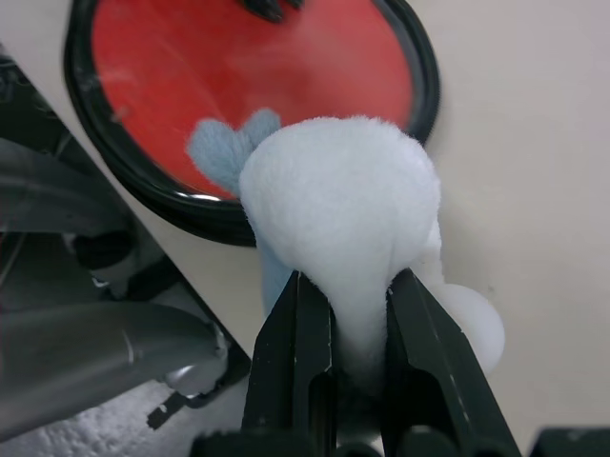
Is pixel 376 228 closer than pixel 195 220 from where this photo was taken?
Yes

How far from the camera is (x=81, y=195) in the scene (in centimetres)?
49.2

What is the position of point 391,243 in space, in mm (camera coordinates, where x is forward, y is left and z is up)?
(70, -17, -3)

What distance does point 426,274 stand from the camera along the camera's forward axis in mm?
79

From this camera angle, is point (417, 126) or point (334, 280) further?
point (417, 126)

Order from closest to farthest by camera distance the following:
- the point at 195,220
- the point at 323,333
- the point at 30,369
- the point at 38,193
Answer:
1. the point at 323,333
2. the point at 195,220
3. the point at 30,369
4. the point at 38,193

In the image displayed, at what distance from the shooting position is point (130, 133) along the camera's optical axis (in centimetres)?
17.1

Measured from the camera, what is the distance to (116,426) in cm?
72.5

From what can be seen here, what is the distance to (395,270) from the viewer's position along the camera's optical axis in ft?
0.236

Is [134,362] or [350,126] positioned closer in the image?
[350,126]

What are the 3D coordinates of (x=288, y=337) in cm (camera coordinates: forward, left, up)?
(6.3, 0.2, -1.8)

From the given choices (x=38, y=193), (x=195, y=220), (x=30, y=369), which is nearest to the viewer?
(x=195, y=220)

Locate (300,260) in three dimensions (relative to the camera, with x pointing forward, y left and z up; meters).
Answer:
(0.071, 0.000, -0.006)

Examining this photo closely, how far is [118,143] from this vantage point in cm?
16.8

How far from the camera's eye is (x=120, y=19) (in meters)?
0.189

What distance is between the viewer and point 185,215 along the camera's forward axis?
0.538ft

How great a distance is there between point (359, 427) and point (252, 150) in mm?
68

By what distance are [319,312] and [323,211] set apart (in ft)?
0.060

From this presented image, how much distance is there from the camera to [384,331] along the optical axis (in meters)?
0.067

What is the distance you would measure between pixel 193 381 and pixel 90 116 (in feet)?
1.362

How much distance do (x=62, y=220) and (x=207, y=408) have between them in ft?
1.534

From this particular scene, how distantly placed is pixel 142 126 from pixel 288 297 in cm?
13.9

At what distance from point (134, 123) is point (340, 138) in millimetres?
130
